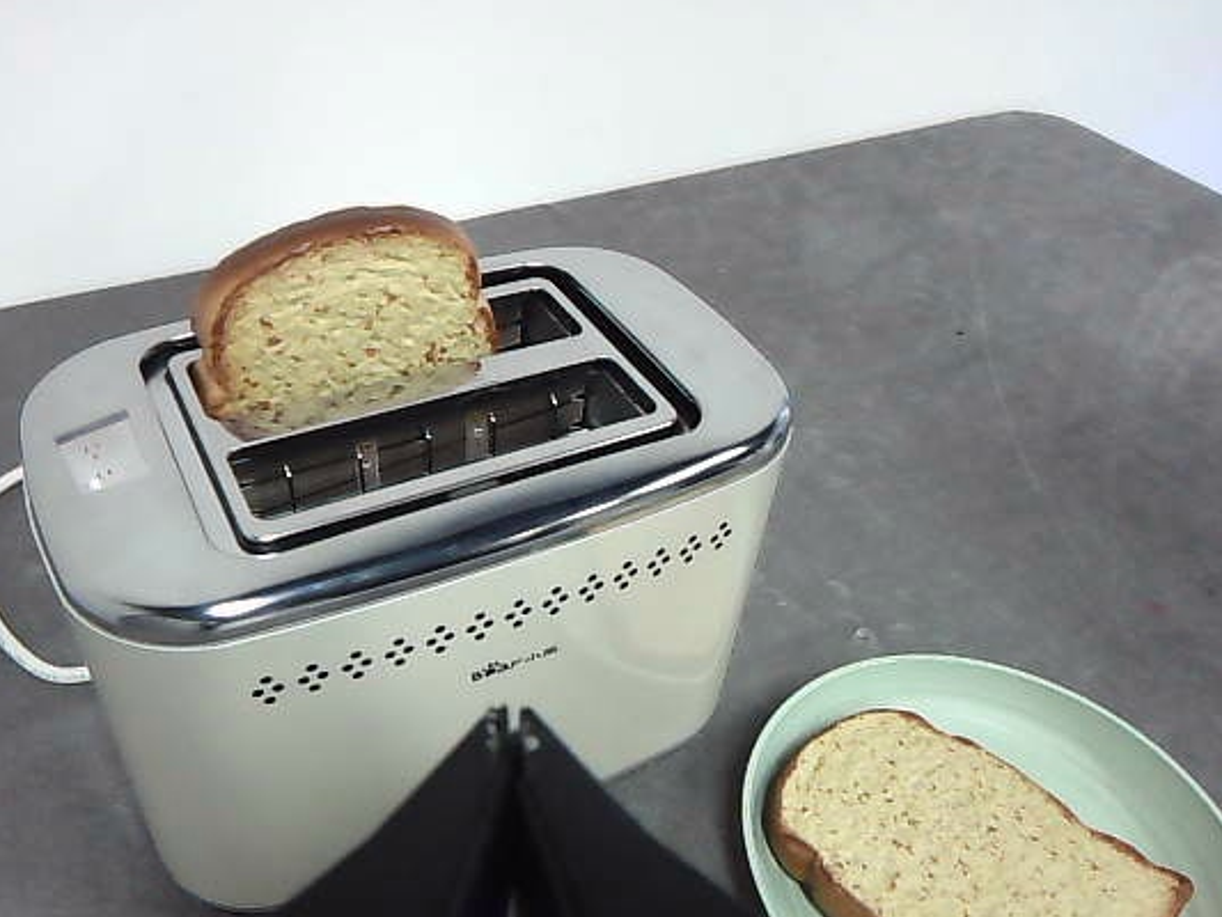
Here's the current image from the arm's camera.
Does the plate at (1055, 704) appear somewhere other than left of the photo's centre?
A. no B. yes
B. yes
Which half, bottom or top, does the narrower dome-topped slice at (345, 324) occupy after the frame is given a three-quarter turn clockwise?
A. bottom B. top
A. bottom
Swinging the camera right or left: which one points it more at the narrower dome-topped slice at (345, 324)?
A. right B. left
B. left
